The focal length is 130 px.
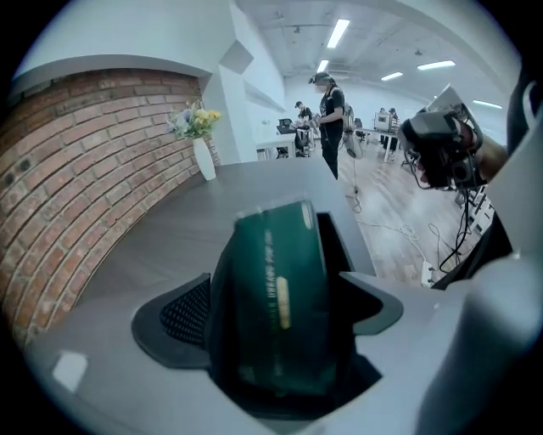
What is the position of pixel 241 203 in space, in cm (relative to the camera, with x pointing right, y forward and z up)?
(-9.3, 37.7, 3.9)

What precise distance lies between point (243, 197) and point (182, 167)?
518mm

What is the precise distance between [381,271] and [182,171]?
159.0 centimetres

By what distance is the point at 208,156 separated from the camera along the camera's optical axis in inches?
20.89

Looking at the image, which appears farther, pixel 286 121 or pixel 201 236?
pixel 286 121

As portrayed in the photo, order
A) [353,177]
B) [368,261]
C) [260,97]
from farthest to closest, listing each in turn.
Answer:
[353,177] > [260,97] > [368,261]

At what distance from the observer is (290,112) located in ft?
12.43

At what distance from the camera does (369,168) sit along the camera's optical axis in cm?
237.8

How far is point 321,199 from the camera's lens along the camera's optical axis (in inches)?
13.49

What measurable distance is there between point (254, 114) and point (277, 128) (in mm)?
916

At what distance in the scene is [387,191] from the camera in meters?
1.66

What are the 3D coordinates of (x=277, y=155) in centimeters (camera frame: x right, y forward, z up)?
(10.3, 266.3, 133.5)

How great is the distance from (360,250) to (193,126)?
668 millimetres

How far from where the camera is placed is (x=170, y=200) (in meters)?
0.47

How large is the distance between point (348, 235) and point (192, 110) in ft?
2.18

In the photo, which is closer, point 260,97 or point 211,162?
point 211,162

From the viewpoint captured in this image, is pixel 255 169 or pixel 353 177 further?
pixel 353 177

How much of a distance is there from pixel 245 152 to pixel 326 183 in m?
0.83

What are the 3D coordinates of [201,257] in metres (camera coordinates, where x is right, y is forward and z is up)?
(-0.146, 0.238, -0.085)

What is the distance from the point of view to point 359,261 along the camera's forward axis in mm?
188

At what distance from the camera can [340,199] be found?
331mm

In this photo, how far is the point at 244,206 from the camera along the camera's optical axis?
363 millimetres

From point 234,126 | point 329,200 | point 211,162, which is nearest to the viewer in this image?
point 329,200
